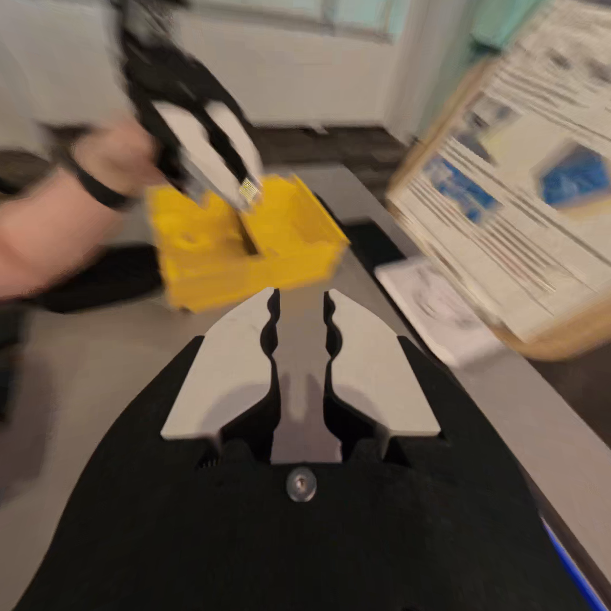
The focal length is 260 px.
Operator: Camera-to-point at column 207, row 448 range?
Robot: 6 centimetres.
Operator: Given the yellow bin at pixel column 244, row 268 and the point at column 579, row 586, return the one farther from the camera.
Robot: The yellow bin at pixel column 244, row 268.
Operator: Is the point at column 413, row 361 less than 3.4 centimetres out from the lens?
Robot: No.
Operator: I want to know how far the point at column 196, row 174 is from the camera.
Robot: 21 centimetres.
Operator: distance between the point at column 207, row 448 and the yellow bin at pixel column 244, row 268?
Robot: 35 centimetres.
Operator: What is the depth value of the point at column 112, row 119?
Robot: 213 centimetres.
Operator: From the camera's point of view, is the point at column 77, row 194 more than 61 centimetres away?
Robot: No.
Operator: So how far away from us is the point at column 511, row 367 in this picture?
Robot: 45 centimetres.
